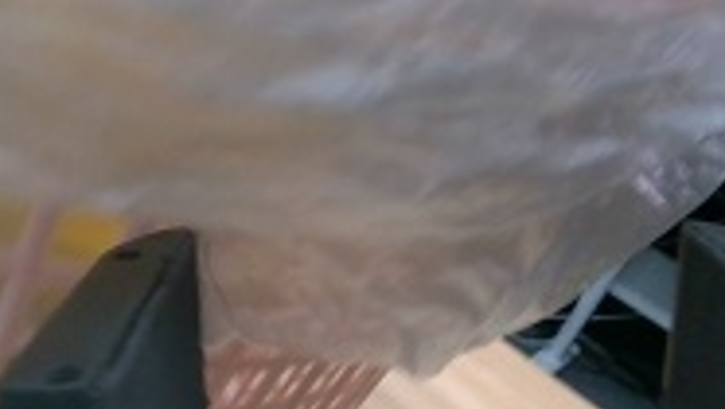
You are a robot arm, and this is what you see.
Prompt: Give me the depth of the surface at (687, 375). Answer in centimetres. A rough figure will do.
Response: 10

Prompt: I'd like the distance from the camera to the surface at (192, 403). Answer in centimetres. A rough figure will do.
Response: 10

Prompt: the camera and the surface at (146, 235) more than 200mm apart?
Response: No

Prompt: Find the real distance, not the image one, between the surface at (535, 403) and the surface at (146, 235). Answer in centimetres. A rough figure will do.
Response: 44

